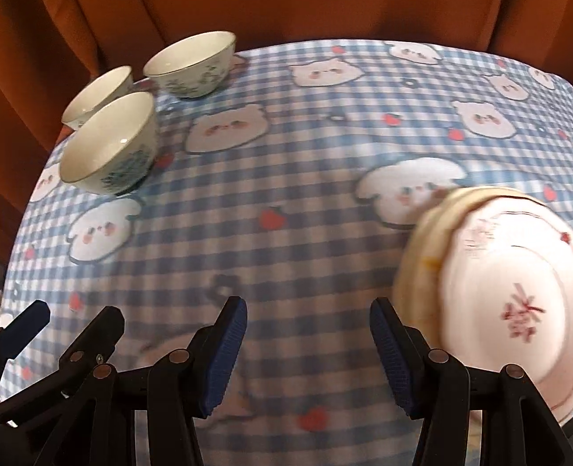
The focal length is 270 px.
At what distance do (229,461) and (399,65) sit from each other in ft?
1.672

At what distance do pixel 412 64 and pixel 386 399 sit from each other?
445mm

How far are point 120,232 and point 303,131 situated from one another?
0.219 m

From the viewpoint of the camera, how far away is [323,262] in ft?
0.679

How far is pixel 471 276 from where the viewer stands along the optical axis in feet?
0.489

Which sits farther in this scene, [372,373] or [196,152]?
[196,152]

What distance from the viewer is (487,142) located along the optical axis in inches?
9.82

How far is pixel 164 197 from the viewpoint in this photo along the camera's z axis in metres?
0.256

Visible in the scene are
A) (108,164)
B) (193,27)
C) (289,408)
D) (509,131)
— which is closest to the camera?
(289,408)

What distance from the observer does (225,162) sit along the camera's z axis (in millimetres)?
266

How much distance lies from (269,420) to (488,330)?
16.5 centimetres

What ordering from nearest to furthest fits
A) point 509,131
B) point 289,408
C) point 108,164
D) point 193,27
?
point 289,408 < point 108,164 < point 509,131 < point 193,27

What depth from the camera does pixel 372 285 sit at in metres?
0.194

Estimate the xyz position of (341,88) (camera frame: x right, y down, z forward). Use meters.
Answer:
(0.068, -0.184, 0.309)

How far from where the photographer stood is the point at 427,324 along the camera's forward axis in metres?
0.135

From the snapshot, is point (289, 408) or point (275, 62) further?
point (275, 62)

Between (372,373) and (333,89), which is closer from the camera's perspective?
(372,373)

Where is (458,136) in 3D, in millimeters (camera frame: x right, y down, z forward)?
(197, -113, 256)

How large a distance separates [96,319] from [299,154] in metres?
0.222

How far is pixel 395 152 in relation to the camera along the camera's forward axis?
25.0 centimetres

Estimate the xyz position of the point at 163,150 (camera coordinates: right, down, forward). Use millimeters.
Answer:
(-148, -97, 291)

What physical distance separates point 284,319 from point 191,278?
8.3 centimetres

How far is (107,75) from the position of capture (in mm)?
309
